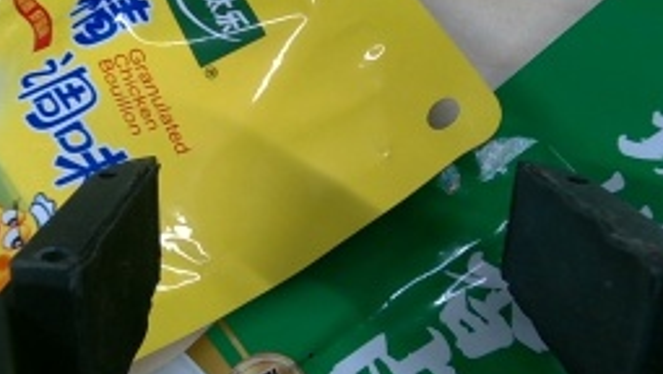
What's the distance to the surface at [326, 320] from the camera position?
12.6 centimeters
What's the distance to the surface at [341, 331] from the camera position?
12.4 centimeters
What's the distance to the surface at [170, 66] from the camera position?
14.1 centimeters
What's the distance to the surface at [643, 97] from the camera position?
12.3 centimeters
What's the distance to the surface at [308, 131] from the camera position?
13.1 centimeters
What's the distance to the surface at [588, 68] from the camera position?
12.6 centimeters
